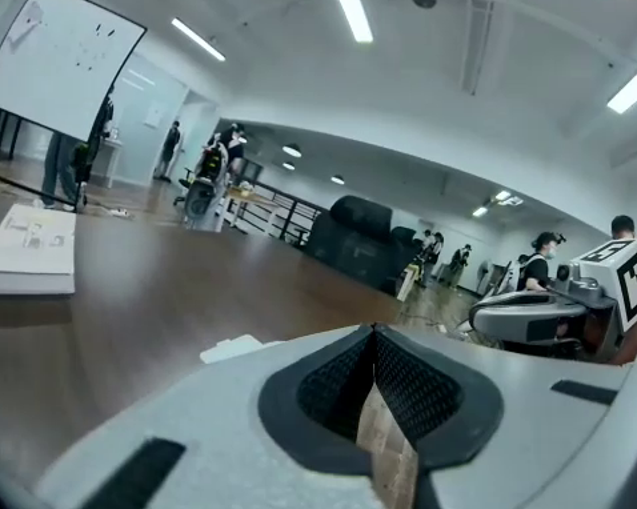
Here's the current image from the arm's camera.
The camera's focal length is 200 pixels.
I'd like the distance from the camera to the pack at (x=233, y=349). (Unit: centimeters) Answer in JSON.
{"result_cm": 30.0}
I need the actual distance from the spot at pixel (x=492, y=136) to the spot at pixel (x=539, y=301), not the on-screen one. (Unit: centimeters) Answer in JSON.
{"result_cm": 297.7}
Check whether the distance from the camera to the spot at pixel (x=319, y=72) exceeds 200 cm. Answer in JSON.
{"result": true}
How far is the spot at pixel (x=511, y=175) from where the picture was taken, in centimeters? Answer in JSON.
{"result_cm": 164.8}
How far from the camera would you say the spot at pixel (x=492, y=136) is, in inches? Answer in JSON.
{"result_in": 67.1}
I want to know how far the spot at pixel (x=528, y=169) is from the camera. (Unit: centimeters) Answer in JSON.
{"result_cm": 151.4}
